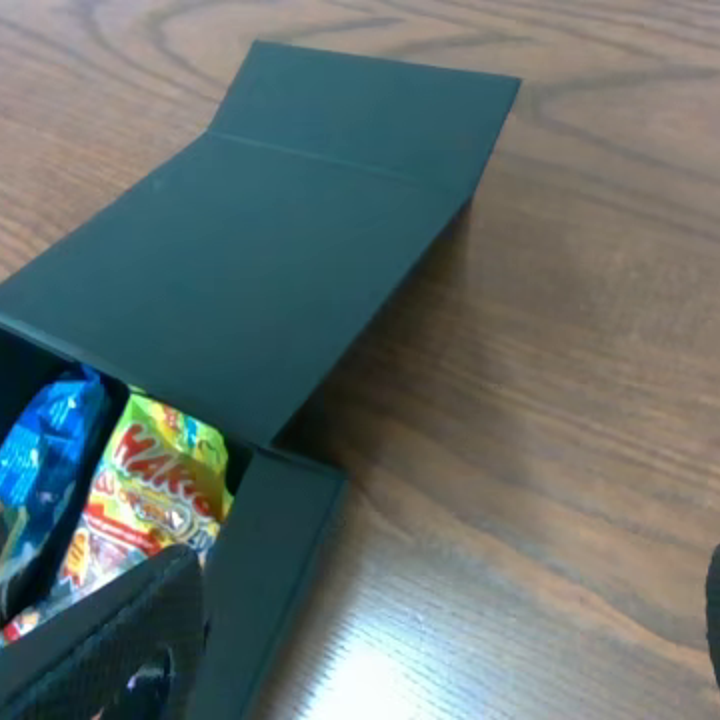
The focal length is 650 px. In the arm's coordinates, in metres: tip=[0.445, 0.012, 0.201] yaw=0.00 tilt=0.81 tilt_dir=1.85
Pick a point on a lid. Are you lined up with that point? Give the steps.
Lid: pixel (219, 283)
Going straight down, the gripper lands at: (583, 589)
Error right in the picture ≈ -0.167 m
Error up in the picture ≈ 0.146 m
Picture right, in the arm's axes = (cos(yaw), sin(yaw)) = (cos(0.00), sin(0.00)) = (1.000, 0.000)
Picture up, in the arm's axes = (-sin(yaw), cos(yaw)) = (0.000, 1.000)
Move = error right × picture right + error up × picture up = -0.167 × (1.000, 0.000) + 0.146 × (0.000, 1.000) = (-0.167, 0.146) m
New position = tip + move = (0.445, 0.012) + (-0.167, 0.146) = (0.278, 0.158) m
Distance to move = √((-0.167)² + 0.146²) = 0.222 m
Lined up (within 0.02 m)? 0.222 ≥ 0.02, so no
